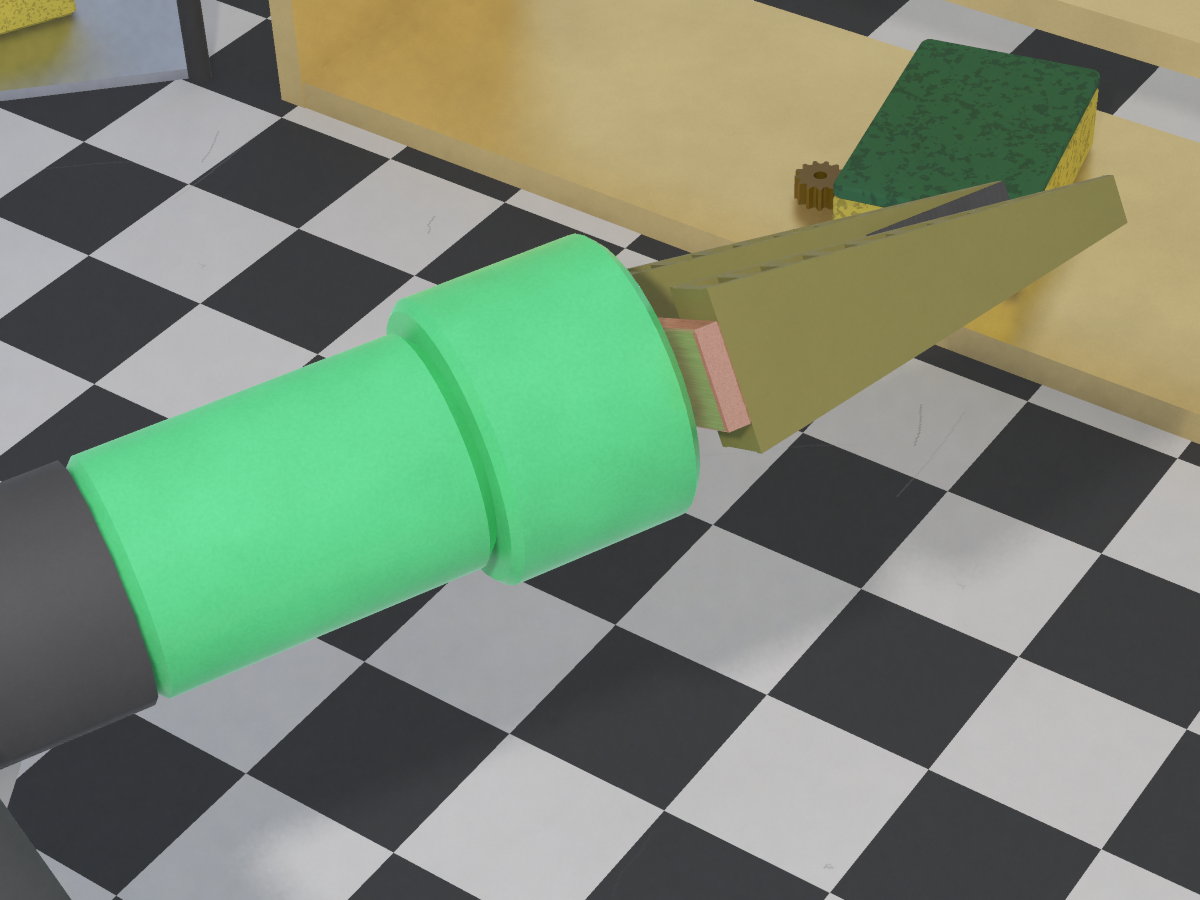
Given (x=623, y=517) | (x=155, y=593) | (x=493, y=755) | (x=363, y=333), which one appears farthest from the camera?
(x=363, y=333)

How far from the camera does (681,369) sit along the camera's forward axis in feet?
1.76

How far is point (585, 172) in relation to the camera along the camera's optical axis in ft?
3.44

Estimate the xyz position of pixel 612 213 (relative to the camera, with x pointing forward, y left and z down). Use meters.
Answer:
(1.040, -0.005, -0.095)

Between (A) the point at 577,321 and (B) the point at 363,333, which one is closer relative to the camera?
(A) the point at 577,321

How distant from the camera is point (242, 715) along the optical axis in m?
0.84

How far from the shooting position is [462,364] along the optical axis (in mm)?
525

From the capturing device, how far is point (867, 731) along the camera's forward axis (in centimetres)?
82.5

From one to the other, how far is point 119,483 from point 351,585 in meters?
0.05

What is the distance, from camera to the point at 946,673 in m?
0.84

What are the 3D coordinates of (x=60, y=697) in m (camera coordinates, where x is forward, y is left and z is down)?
(0.506, 0.105, 0.048)

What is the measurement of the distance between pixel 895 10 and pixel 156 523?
2.367 feet

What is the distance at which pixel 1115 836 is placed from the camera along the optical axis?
788 mm

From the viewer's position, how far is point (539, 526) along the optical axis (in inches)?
20.97

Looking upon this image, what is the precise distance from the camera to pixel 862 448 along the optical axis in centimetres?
93.1

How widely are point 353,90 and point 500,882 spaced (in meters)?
0.43

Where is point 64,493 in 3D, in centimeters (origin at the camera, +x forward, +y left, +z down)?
(51.3, 10.6, 0.9)

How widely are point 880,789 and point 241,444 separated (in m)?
0.34

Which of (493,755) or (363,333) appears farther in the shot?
(363,333)

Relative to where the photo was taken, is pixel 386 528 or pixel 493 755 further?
pixel 493 755

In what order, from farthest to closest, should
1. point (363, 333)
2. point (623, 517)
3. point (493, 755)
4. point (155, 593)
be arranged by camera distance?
1. point (363, 333)
2. point (493, 755)
3. point (623, 517)
4. point (155, 593)

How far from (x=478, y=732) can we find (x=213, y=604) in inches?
12.80

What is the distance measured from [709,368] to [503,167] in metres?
0.55
